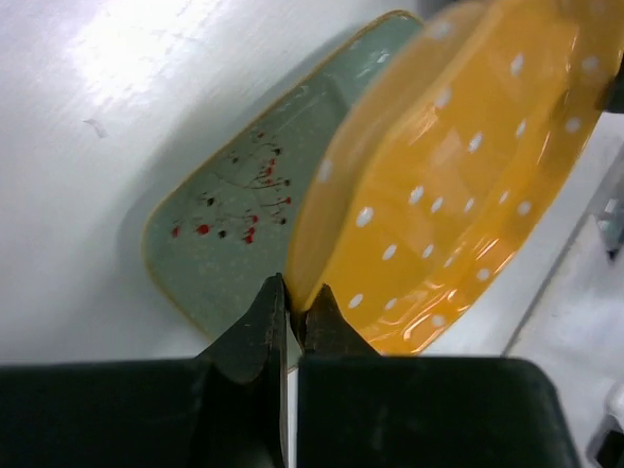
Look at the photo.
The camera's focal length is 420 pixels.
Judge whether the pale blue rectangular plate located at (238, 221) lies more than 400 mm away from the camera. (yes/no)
no
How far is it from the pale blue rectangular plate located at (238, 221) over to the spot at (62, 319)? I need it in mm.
about 96 mm
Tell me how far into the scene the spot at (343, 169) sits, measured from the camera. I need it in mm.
about 116 mm
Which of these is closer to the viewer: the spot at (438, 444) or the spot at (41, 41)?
the spot at (438, 444)
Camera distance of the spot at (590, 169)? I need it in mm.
about 455 mm
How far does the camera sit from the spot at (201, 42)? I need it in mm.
about 204 mm
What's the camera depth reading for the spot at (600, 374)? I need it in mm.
about 618 mm
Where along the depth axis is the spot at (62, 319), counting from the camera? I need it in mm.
about 198 mm
